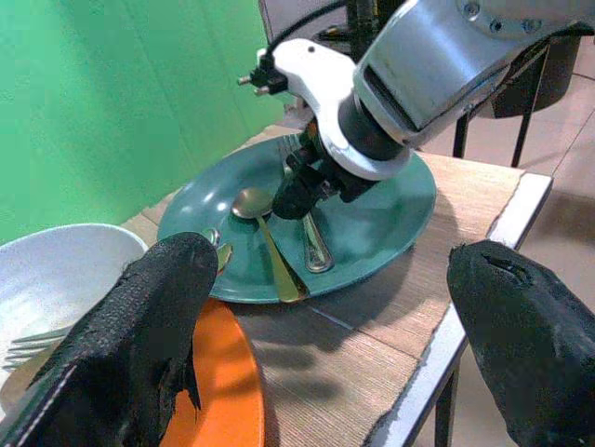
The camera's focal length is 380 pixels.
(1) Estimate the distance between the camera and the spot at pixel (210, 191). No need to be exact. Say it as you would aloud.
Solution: three hundred sixty-two millimetres
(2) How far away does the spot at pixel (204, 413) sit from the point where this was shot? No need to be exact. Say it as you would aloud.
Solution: two hundred eleven millimetres
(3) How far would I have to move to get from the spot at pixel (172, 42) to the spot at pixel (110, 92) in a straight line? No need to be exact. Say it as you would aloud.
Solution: eighty-two millimetres
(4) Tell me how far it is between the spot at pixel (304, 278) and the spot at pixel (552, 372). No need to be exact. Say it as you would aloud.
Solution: two hundred six millimetres
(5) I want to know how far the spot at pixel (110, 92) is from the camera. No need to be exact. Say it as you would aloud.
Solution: three hundred forty-nine millimetres
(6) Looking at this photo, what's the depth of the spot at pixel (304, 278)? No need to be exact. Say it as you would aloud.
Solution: two hundred sixty-six millimetres
